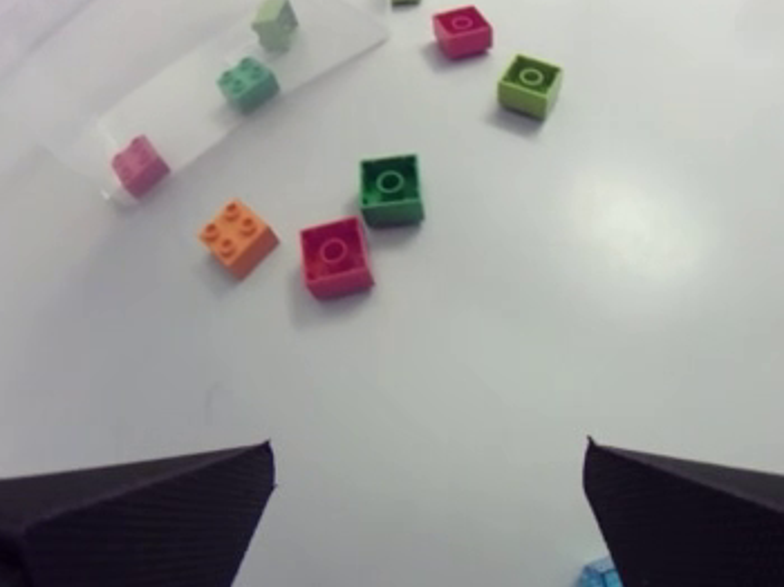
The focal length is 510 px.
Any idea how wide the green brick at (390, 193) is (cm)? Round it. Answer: 3 centimeters
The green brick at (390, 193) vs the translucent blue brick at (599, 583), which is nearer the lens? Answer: the translucent blue brick
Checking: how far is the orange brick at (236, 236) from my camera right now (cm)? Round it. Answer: 26 centimeters
